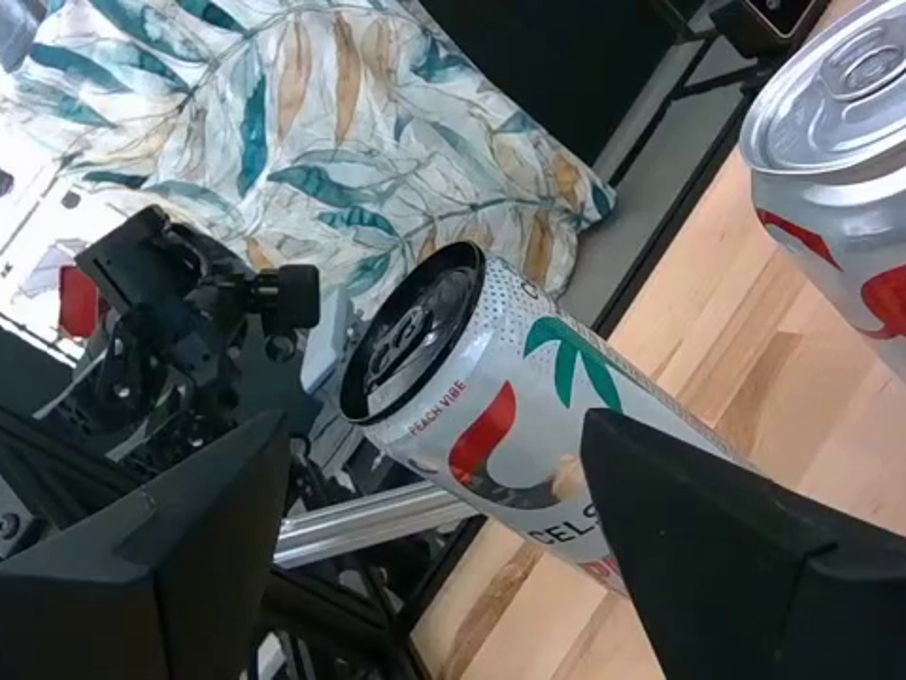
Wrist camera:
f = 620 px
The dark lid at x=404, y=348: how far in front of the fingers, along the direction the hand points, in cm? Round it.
4 centimeters.
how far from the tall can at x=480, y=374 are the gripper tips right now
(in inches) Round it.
1 inch.
